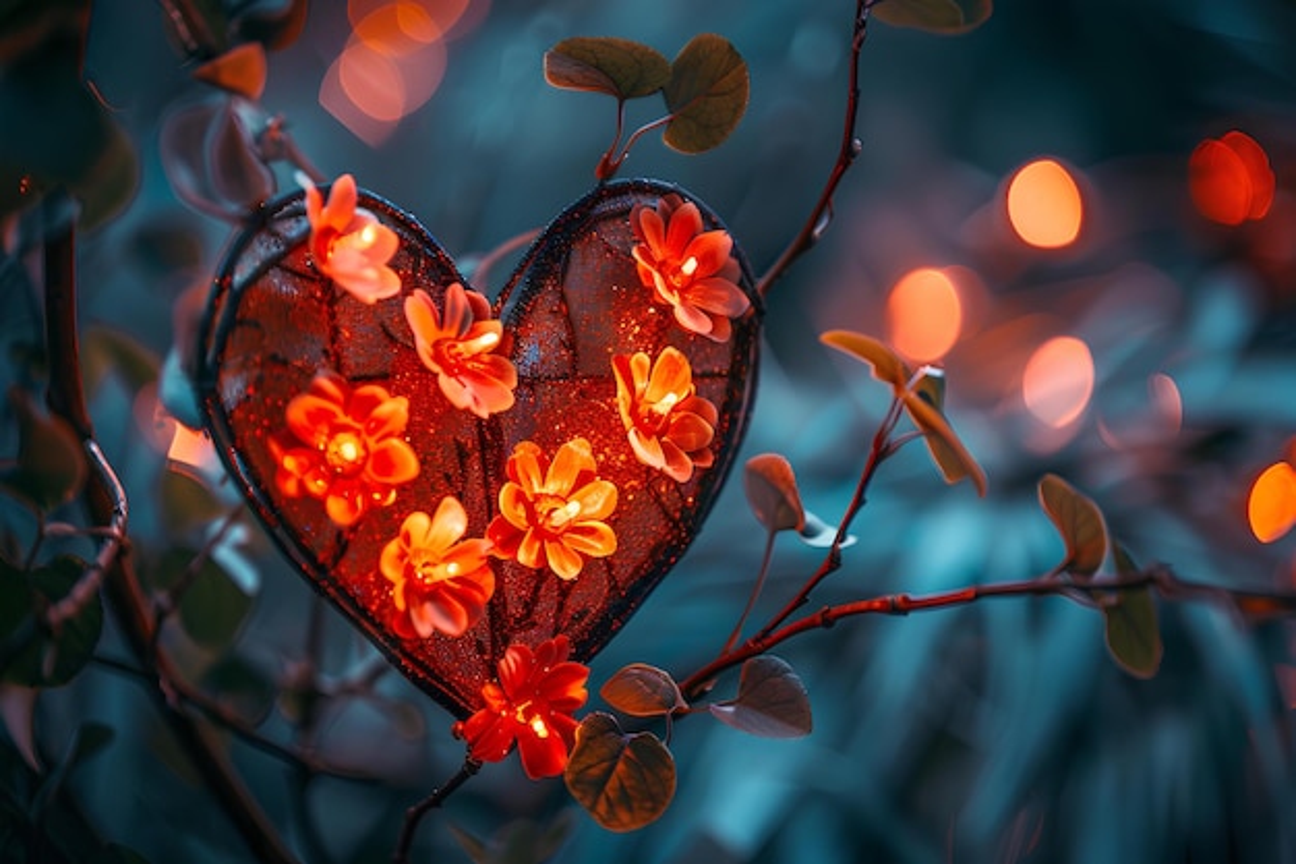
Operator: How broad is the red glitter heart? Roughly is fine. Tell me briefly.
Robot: Looks like 5 inches.
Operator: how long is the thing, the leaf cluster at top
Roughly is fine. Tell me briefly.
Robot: I'd say 2 inches.
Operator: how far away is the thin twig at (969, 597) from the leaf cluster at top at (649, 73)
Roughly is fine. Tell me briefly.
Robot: I get 6 inches.
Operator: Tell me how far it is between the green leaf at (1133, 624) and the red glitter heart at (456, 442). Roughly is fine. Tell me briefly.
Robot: roughly 7 inches
